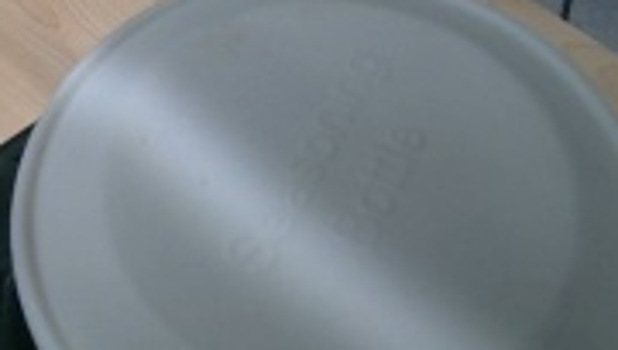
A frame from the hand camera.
Would you say the point at column 605, row 5 sits under 80 centimetres away from the camera? (yes/no)
No
Would you say the point at column 39, row 32 sits under 20 centimetres away from the camera? (yes/no)
No
Would you say the point at column 25, row 66 sits under 20 centimetres away from the camera? (yes/no)
No
Would you say the point at column 42, row 39 sits under 18 centimetres away from the camera? (yes/no)
No
Would you say the point at column 25, row 80 sits under 40 centimetres away from the camera? (yes/no)
Yes
Would you say the point at column 32, row 12 sits under 20 centimetres away from the camera? (yes/no)
No
Measure the point at column 42, row 39 to the point at column 25, row 66, straight line. Give it in centimetres.
~1.8 centimetres
